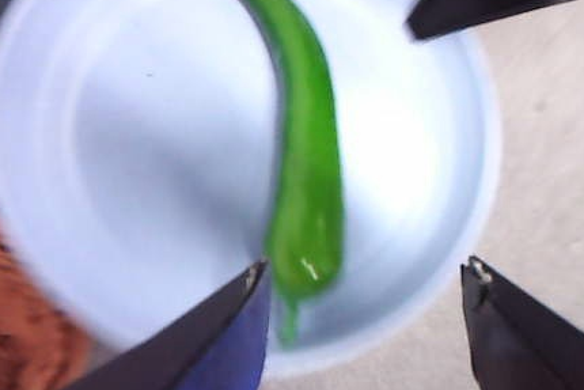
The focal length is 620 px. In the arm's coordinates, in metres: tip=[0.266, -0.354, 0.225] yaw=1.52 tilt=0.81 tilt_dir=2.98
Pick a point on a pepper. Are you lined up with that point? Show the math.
Pepper: at (304, 142)
Where the gripper would land if lowered straight down: (325, 378)
Offset right in the picture ≈ -0.015 m
Offset up in the picture ≈ 0.087 m
Picture right, in the arm's axes = (cos(yaw), sin(yaw)) = (cos(1.52), sin(1.52)) = (0.051, 0.999)
Picture up, in the arm's axes = (-sin(yaw), cos(yaw)) = (-0.999, 0.051)
Move = offset right × picture right + offset up × picture up = -0.015 × (0.051, 0.999) + 0.087 × (-0.999, 0.051) = (-0.088, -0.011) m
New position = tip + move = (0.266, -0.354) + (-0.088, -0.011) = (0.178, -0.365) m
Distance to move = √((-0.088)² + (-0.011)²) = 0.089 m
Lined up (within 0.02 m)? 0.089 ≥ 0.02, so no
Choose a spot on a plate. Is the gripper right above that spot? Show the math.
Plate: at (129, 142)
Where the gripper would land if lowered straight down: (325, 378)
Offset right in the picture ≈ -0.094 m
Offset up in the picture ≈ 0.092 m
Picture right, in the arm's axes = (cos(yaw), sin(yaw)) = (cos(1.52), sin(1.52)) = (0.051, 0.999)
Picture up, in the arm's axes = (-sin(yaw), cos(yaw)) = (-0.999, 0.051)
Move = offset right × picture right + offset up × picture up = -0.094 × (0.051, 0.999) + 0.092 × (-0.999, 0.051) = (-0.097, -0.089) m
New position = tip + move = (0.266, -0.354) + (-0.097, -0.089) = (0.169, -0.443) m
Distance to move = √((-0.097)² + (-0.089)²) = 0.132 m
Lined up (within 0.02 m)? 0.132 ≥ 0.02, so no
